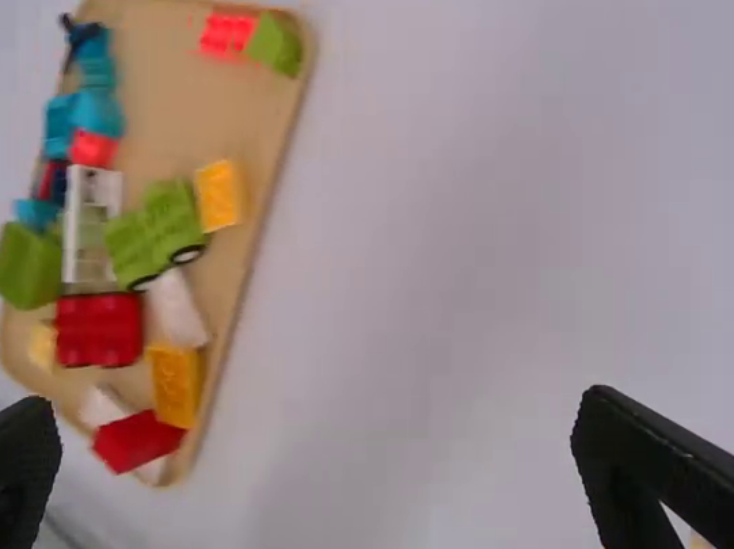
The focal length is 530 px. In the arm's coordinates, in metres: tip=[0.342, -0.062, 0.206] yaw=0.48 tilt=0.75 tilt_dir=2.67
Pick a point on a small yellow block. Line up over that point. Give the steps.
Small yellow block: at (174, 365)
Spot straight below the gripper: (511, 334)
Error right in the picture ≈ -0.230 m
Error up in the picture ≈ -0.027 m
Picture right, in the arm's axes = (cos(yaw), sin(yaw)) = (cos(0.48), sin(0.48)) = (0.887, 0.462)
Picture up, in the arm's axes = (-sin(yaw), cos(yaw)) = (-0.462, 0.887)
Move = error right × picture right + error up × picture up = -0.230 × (0.887, 0.462) + (-0.027) × (-0.462, 0.887) = (-0.192, -0.130) m
Target = tip + move = (0.342, -0.062) + (-0.192, -0.130) = (0.150, -0.192) m
Length of the move = √((-0.192)² + (-0.130)²) = 0.232 m
Lined up before moving (within 0.02 m)? 0.232 ≥ 0.02, so no
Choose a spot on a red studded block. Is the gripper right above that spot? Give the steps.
Red studded block: at (132, 441)
Spot straight below the gripper: (511, 334)
Error right in the picture ≈ -0.250 m
Error up in the picture ≈ -0.078 m
Picture right, in the arm's axes = (cos(yaw), sin(yaw)) = (cos(0.48), sin(0.48)) = (0.887, 0.462)
Picture up, in the arm's axes = (-sin(yaw), cos(yaw)) = (-0.462, 0.887)
Move = error right × picture right + error up × picture up = -0.250 × (0.887, 0.462) + (-0.078) × (-0.462, 0.887) = (-0.186, -0.185) m
Target = tip + move = (0.342, -0.062) + (-0.186, -0.185) = (0.156, -0.247) m
Length of the move = √((-0.186)² + (-0.185)²) = 0.262 m
Lined up (within 0.02 m)? 0.262 ≥ 0.02, so no
